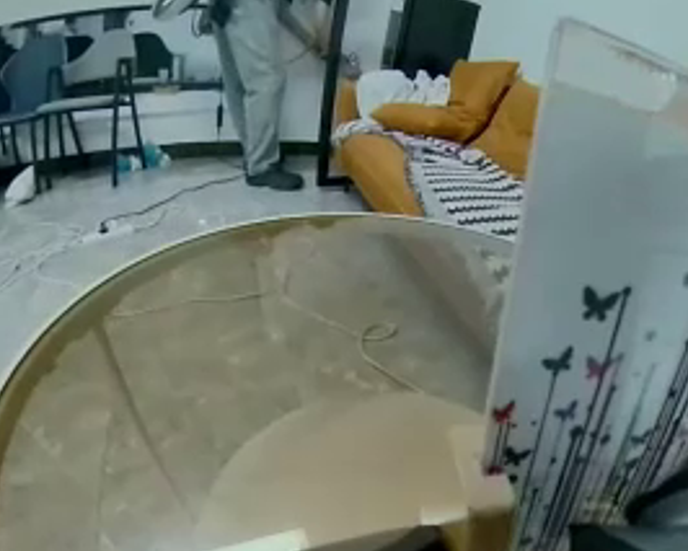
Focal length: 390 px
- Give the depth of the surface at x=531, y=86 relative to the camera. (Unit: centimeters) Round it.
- Approximately 122 cm.
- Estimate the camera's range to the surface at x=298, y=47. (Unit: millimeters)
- That's 2202 mm.
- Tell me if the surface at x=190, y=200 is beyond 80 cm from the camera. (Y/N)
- Y
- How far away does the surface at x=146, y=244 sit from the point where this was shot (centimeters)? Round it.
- Approximately 147 cm.
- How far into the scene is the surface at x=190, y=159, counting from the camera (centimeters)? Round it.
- The depth is 253 cm.
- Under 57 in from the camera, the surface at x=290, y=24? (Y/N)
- N
